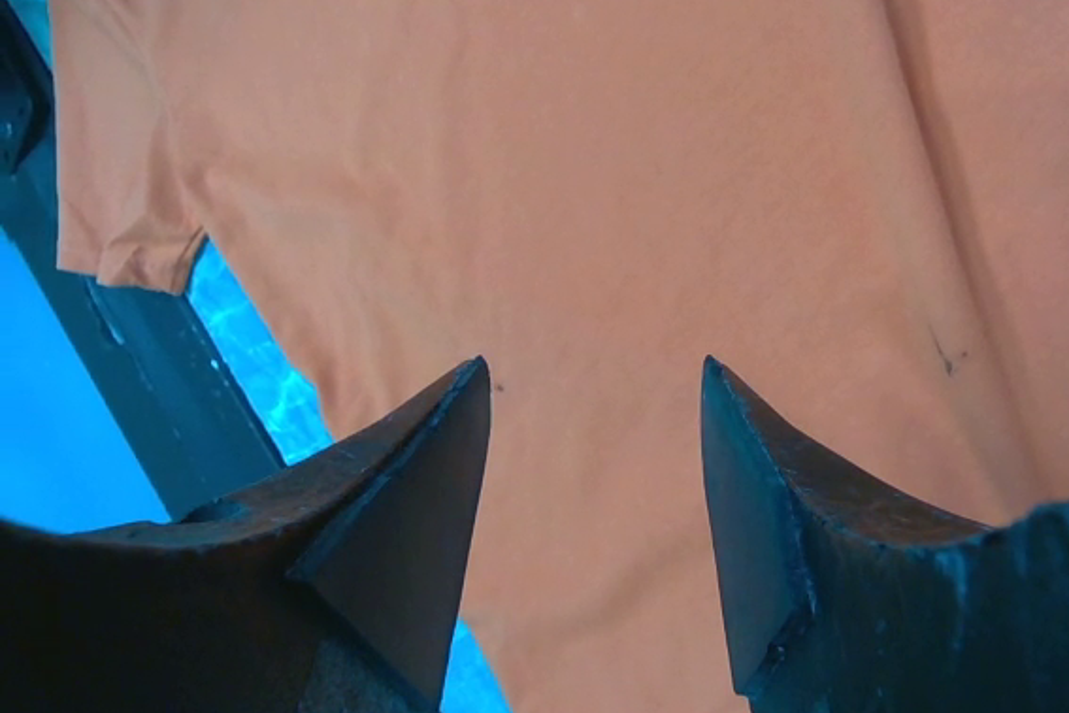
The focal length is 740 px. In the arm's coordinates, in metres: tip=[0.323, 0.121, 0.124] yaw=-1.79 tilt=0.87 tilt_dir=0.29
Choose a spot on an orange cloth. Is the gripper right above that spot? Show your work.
Orange cloth: pixel (836, 117)
Going straight down, the gripper lands at: (775, 300)
Gap right in the image ≈ 0.019 m
Gap up in the image ≈ 0.058 m
Image right, in the arm's axes = (cos(yaw), sin(yaw)) = (cos(-1.79), sin(-1.79)) = (-0.217, -0.976)
Image up, in the arm's axes = (-sin(yaw), cos(yaw)) = (0.976, -0.217)
Move = gap right * image right + gap up * image up = 0.019 * (-0.217, -0.976) + 0.058 * (0.976, -0.217) = (0.052, -0.031) m
Target = tip + move = (0.323, 0.121) + (0.052, -0.031) = (0.375, 0.090) m
Distance to move = sqrt(0.052^2 + (-0.031)^2) = 0.061 m
Lined up (within 0.02 m)? 0.061 >= 0.02, so no
